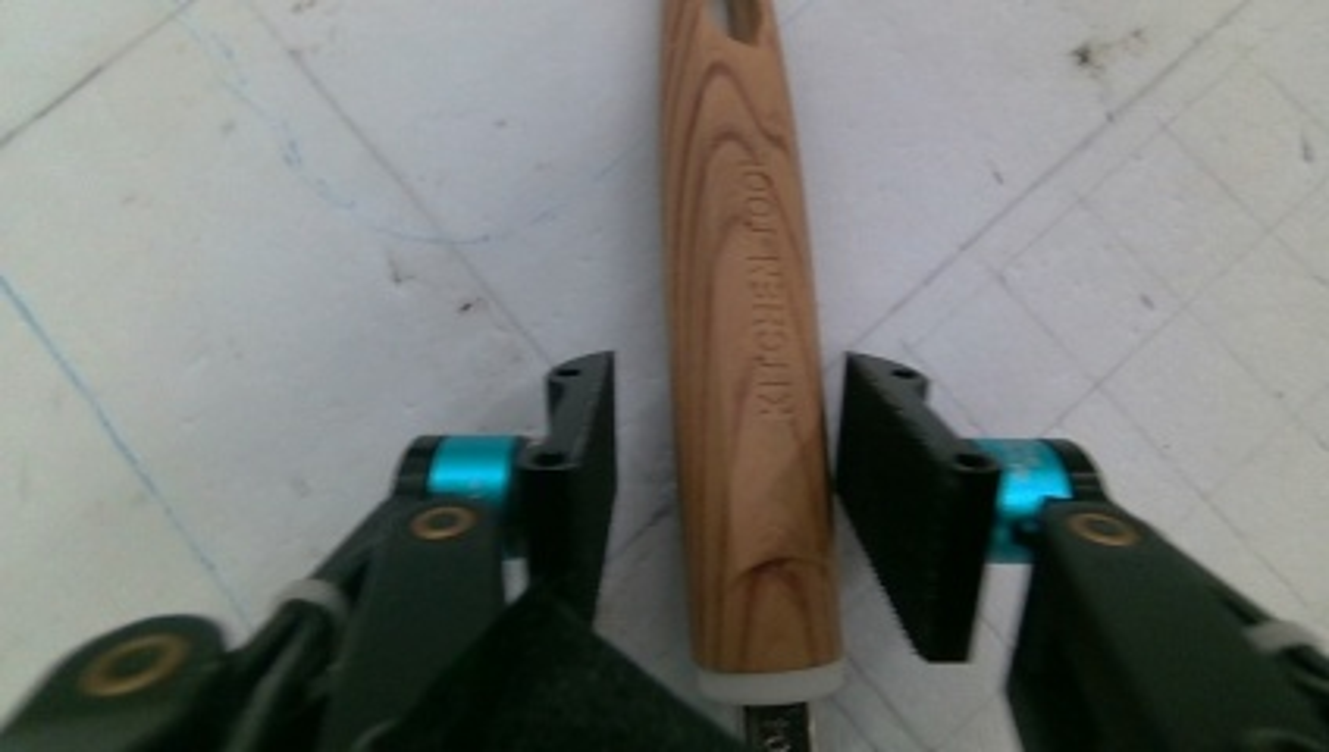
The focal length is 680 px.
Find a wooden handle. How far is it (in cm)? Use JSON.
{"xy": [750, 433], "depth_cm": 9.4}
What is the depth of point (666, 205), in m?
0.105
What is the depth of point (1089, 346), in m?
0.110
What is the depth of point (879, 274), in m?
0.113
